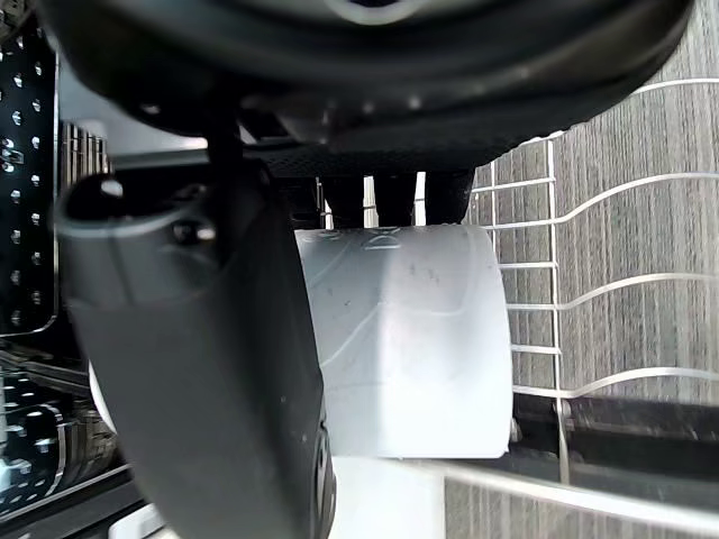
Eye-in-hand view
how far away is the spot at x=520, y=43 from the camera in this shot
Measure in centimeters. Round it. 4
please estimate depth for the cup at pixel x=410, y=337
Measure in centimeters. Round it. 9
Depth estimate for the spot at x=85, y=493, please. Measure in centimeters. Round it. 16
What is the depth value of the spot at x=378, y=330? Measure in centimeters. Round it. 9
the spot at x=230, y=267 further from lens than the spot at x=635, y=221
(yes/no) no
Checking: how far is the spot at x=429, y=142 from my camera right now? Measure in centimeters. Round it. 6
